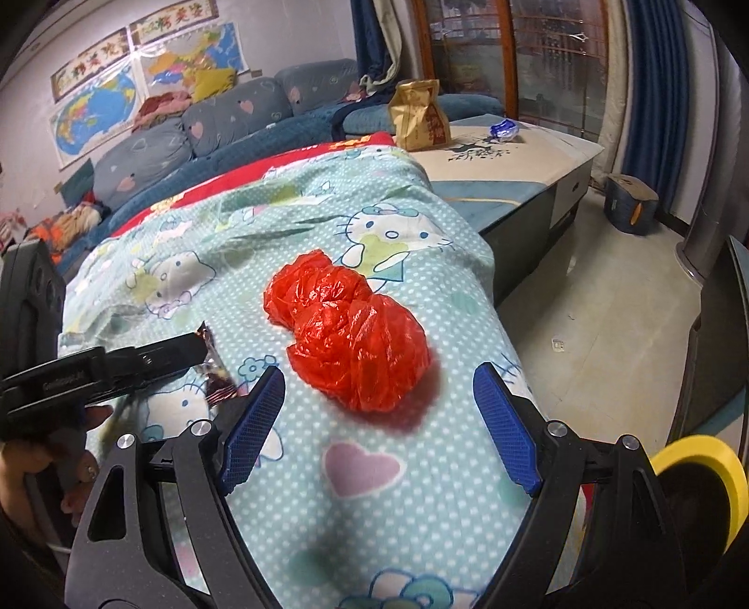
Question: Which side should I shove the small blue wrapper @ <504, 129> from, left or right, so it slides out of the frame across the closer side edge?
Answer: left

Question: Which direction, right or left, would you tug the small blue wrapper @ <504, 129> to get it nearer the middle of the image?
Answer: left

